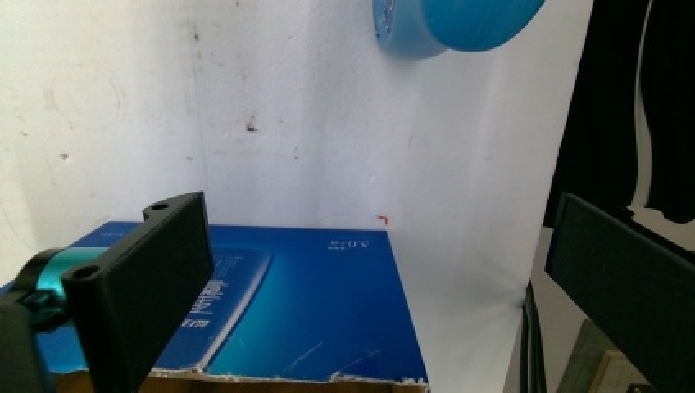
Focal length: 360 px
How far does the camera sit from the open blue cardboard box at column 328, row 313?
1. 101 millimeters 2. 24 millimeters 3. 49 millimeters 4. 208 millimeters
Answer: 4. 208 millimeters
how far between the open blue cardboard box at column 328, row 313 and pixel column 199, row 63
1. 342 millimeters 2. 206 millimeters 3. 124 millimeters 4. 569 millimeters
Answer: 2. 206 millimeters
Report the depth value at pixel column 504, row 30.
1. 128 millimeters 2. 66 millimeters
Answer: 1. 128 millimeters
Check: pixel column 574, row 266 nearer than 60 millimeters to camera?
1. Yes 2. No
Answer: 2. No
